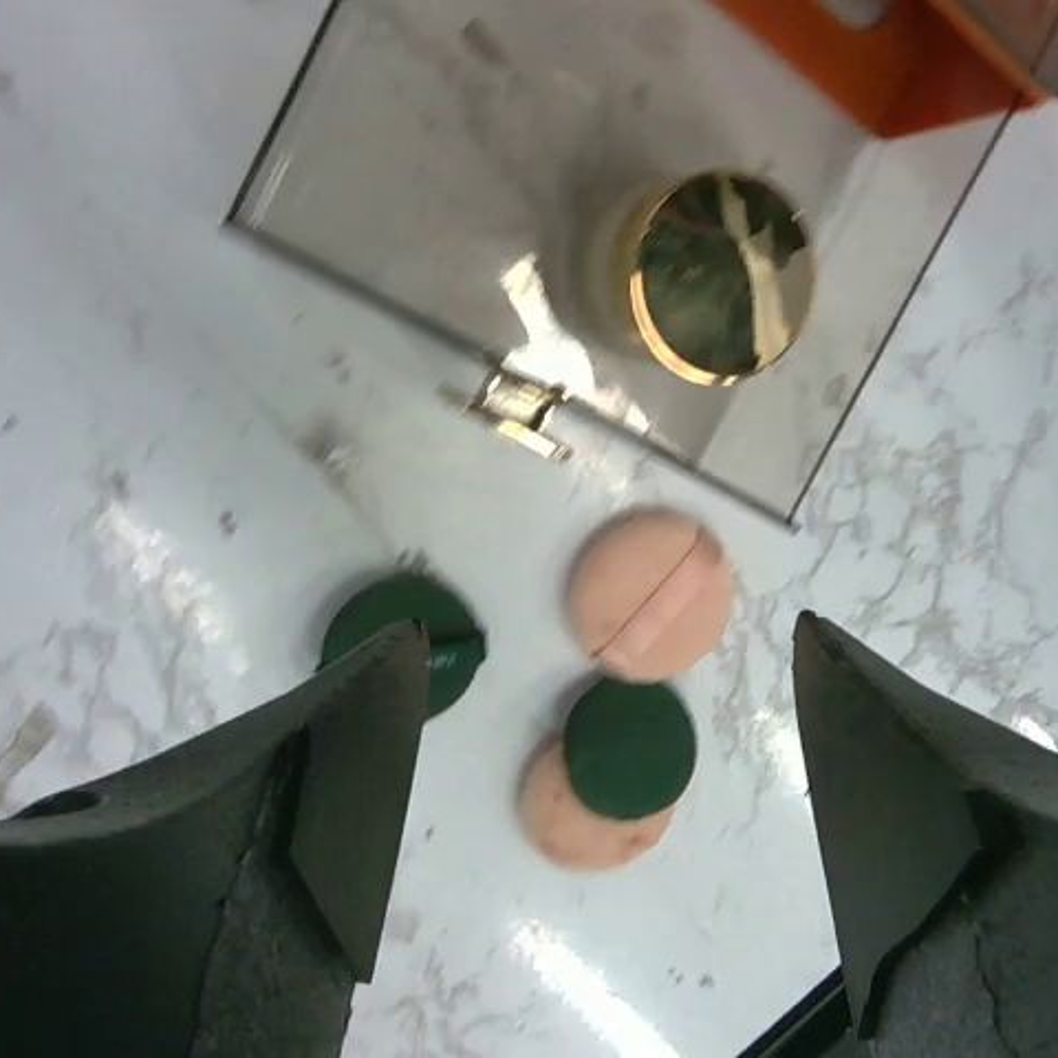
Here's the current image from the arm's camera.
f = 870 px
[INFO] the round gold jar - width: 2.4 inches
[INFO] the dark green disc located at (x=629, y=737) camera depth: 11.8 inches
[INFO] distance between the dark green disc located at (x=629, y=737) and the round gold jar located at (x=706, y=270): 6.2 inches
